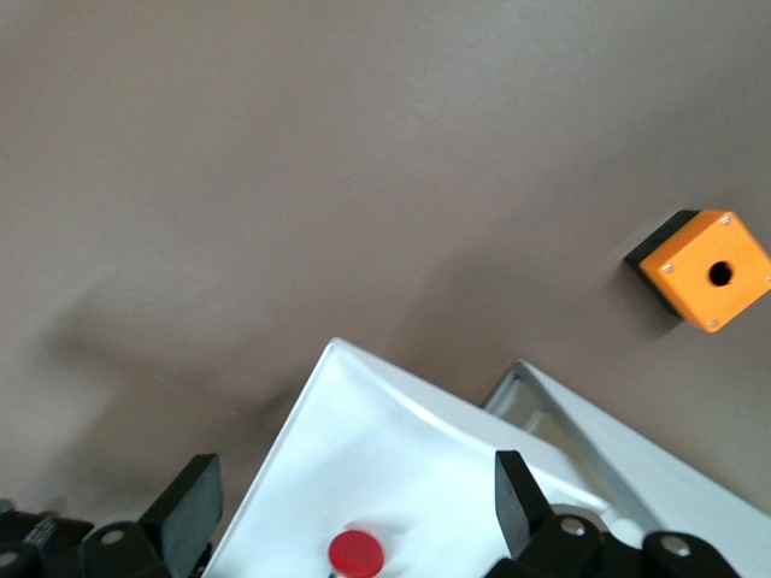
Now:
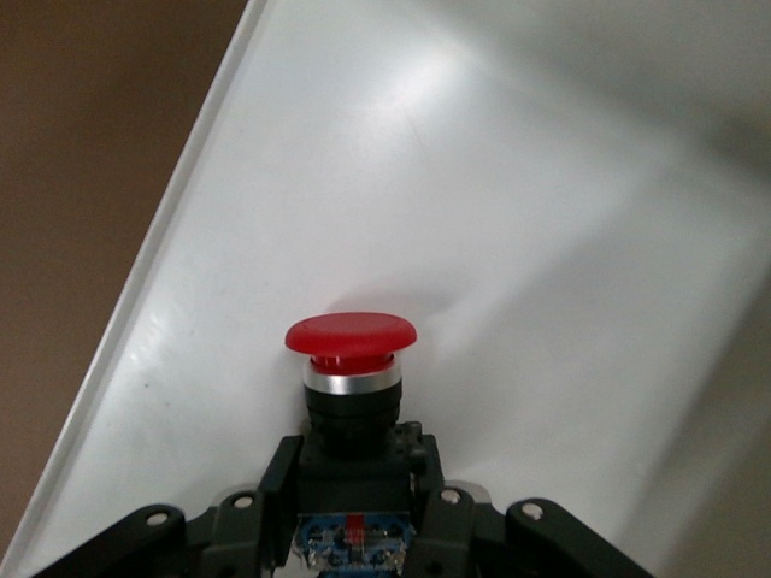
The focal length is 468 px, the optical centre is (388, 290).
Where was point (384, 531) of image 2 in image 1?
out of view
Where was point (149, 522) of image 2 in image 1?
on the gripper
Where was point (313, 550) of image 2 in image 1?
out of view
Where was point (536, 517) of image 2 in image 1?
on the gripper
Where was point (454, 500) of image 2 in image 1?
on the gripper
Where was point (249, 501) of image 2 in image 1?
on the gripper
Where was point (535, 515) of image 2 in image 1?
on the gripper
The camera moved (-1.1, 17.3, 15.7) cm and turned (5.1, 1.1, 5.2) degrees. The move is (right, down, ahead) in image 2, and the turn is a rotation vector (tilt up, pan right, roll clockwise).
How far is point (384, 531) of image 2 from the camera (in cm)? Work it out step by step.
In image 1: out of view, so can't triangulate
Estimated depth ~ 13.2 cm
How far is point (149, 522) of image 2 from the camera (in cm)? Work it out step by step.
In image 1: it moves with the camera, so can't triangulate
Estimated depth ~ 10.6 cm
